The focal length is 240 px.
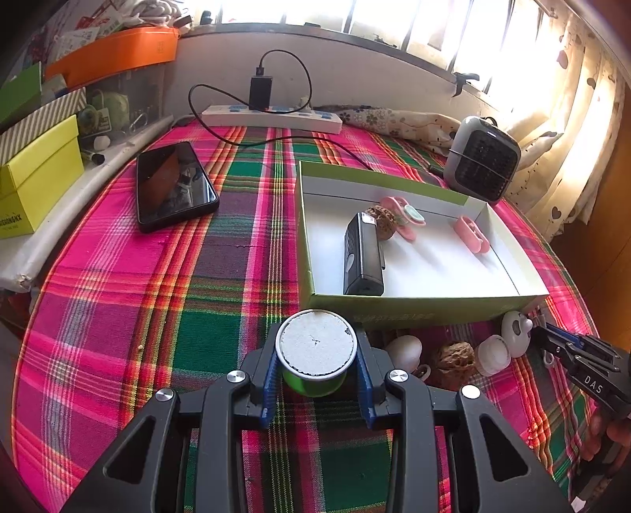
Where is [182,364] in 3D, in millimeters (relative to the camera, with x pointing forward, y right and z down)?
(109, -71, 51)

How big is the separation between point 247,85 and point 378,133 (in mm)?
309

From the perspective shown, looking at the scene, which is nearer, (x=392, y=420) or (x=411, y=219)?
(x=392, y=420)

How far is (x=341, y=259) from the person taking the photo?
0.584 feet

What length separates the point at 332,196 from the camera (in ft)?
0.761

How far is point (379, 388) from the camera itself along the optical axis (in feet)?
0.239

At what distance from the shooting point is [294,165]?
26.7 cm

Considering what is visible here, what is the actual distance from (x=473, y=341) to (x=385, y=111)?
483mm

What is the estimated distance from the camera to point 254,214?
0.199 meters

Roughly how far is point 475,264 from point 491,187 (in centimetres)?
19.1

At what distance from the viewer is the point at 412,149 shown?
44.5 centimetres

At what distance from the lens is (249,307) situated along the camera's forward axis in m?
0.140

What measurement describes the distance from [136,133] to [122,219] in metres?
0.291

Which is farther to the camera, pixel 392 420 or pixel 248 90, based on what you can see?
pixel 248 90

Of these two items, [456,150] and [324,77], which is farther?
[324,77]

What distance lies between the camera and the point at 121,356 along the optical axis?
10.0 centimetres

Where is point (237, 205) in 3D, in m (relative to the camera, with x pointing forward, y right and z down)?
(0.204, -0.069, -0.056)

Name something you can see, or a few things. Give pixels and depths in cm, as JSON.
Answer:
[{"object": "open green box", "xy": [414, 312], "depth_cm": 12.8}, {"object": "green cup", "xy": [316, 349], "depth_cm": 9.5}, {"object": "walnut", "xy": [383, 221], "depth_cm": 18.6}, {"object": "plaid counter", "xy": [221, 300], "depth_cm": 13.9}]
